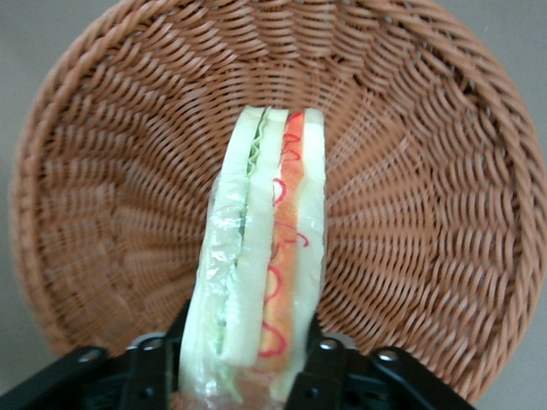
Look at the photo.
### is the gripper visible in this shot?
yes, its black jaws can be seen along the bottom edge.

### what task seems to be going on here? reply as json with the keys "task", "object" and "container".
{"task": "moving a sandwich into or out of a basket", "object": "wrapped sandwich", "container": "round wicker basket"}

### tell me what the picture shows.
a black gripper is at a wrapped sandwich with white bread and red and green details, above a round brown wicker basket on a grey surface.

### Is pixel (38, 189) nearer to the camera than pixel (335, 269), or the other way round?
Pixel (38, 189).

